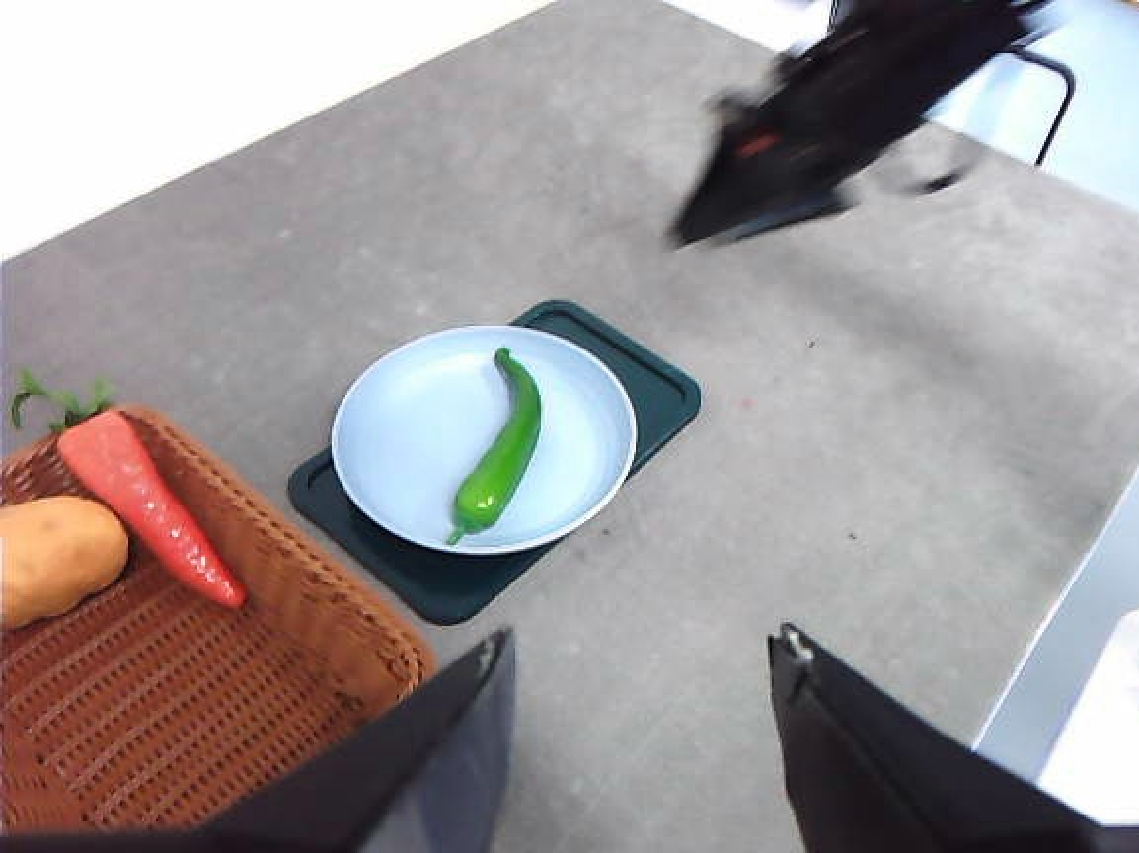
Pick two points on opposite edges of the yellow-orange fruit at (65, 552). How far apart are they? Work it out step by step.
True span ≈ 6.5 cm
Endpoints: (65, 496), (65, 613)
Apparent span = 613 − 496 = 117 px
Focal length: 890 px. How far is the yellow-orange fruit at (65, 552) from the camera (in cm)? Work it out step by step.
Distance from the camera = focal length × true span / apparent span = 890 × 6.5 / 117 = 49.4 cm
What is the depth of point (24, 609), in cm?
48.4
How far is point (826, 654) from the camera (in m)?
0.119
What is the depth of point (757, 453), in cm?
64.4
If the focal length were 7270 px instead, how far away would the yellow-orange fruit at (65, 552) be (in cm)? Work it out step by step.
Distance from the camera = focal length × true span / apparent span = 7270 × 6.5 / 117 = 403.9 cm
